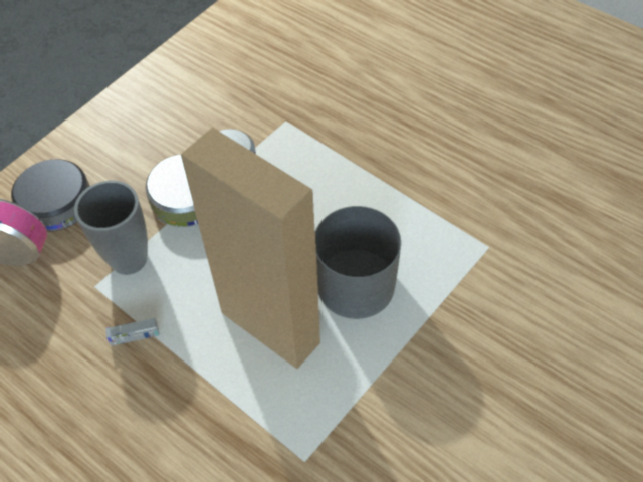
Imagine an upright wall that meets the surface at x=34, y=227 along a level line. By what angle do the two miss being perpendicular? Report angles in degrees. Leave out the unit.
70
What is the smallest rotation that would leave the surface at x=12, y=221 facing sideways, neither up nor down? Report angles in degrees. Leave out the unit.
54
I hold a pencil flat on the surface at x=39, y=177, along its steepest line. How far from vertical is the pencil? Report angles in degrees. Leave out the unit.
90
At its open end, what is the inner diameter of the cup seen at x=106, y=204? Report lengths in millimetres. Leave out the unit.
57
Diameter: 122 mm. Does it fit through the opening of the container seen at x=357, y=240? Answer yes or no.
No.
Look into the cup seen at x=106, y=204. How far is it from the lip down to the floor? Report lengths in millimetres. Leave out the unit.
97
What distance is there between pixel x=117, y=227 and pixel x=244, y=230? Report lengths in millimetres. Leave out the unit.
194
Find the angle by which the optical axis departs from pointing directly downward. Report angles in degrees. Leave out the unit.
34
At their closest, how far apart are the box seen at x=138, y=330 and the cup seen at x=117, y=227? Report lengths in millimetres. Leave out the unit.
65
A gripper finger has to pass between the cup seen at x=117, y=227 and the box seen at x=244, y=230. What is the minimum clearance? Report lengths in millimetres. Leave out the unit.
97
